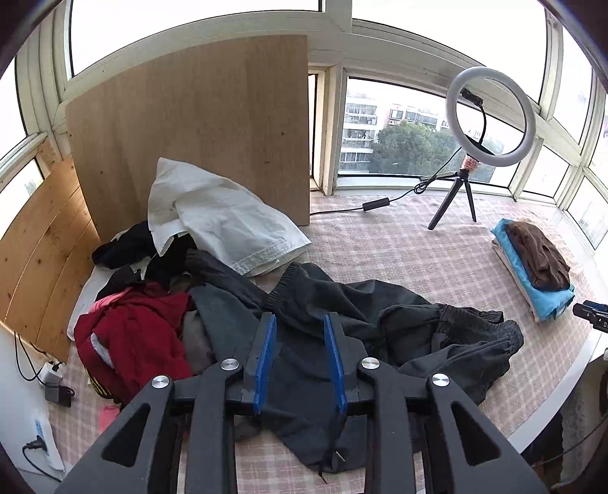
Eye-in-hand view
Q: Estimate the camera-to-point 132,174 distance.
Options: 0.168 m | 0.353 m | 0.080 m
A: 0.353 m
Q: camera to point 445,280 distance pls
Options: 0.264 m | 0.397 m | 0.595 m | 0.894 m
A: 0.397 m
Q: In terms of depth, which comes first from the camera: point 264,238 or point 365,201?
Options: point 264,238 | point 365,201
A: point 264,238
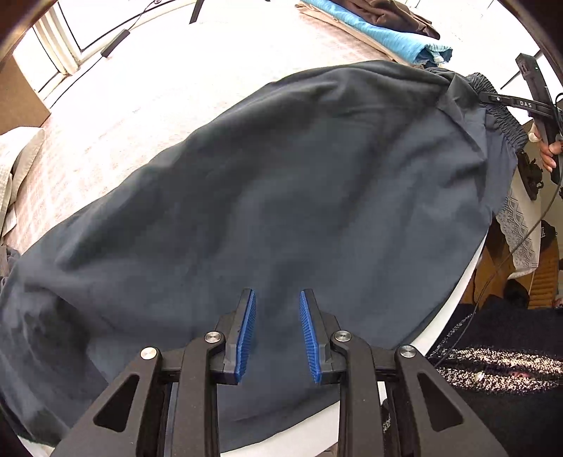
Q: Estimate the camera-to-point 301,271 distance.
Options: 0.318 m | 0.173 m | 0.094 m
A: 0.173 m
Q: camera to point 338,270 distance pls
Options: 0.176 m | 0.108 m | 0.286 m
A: 0.176 m
